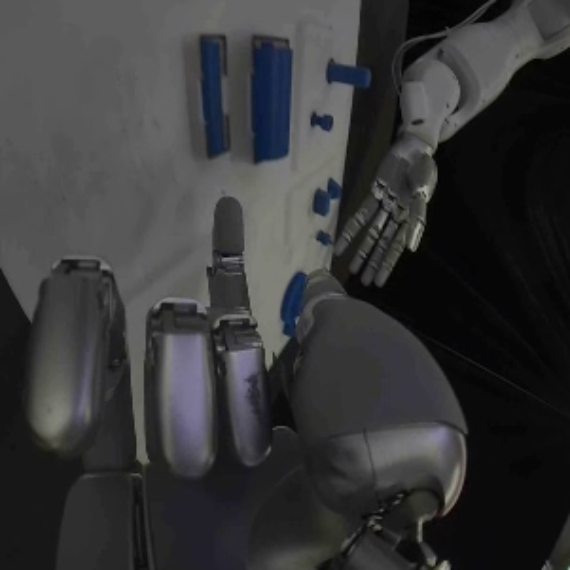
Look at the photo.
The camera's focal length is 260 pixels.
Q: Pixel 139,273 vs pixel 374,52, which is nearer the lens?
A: Pixel 139,273
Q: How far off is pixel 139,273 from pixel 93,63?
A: 9.2 centimeters
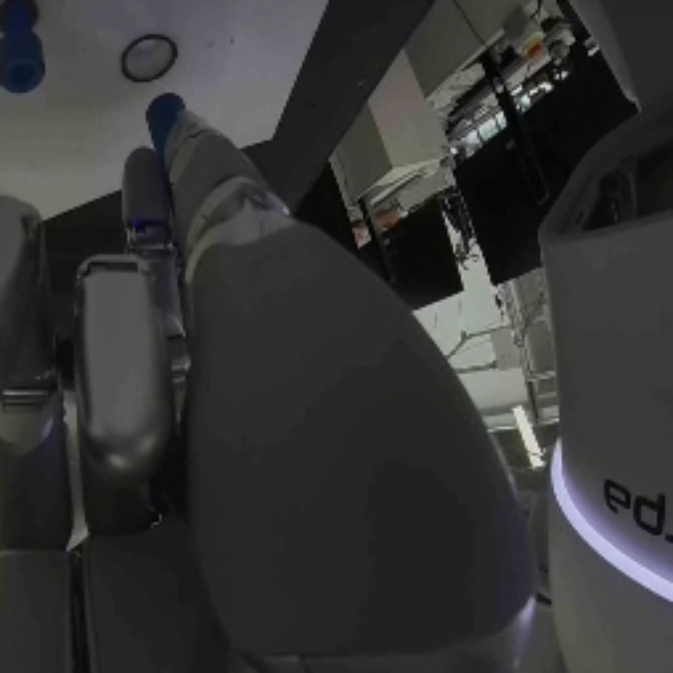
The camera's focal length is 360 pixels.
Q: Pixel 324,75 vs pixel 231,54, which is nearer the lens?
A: Pixel 231,54
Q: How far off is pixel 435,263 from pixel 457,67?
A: 84.2 centimeters
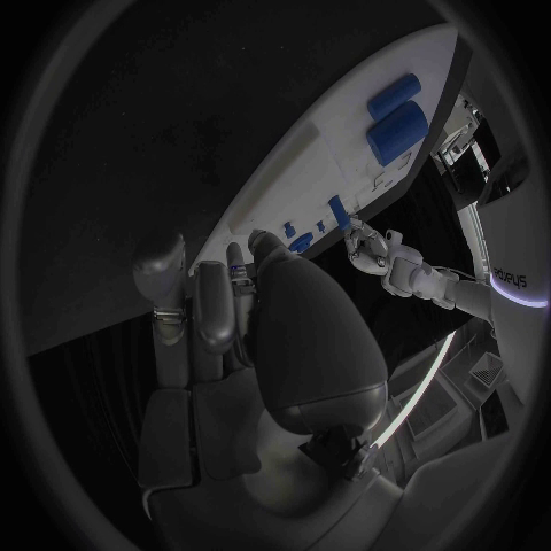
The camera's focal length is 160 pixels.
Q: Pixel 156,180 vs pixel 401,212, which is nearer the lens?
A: Pixel 156,180
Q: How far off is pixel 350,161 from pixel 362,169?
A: 4.6 centimeters
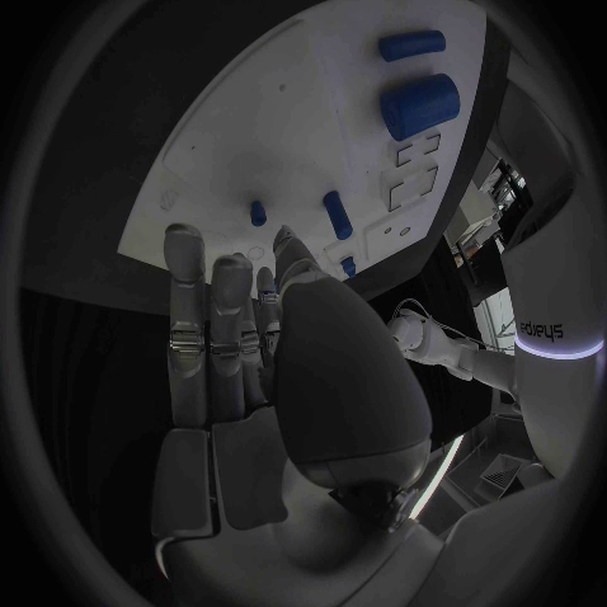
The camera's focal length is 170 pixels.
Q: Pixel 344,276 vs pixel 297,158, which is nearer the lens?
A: Pixel 297,158
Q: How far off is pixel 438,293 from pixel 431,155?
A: 156.0 centimeters
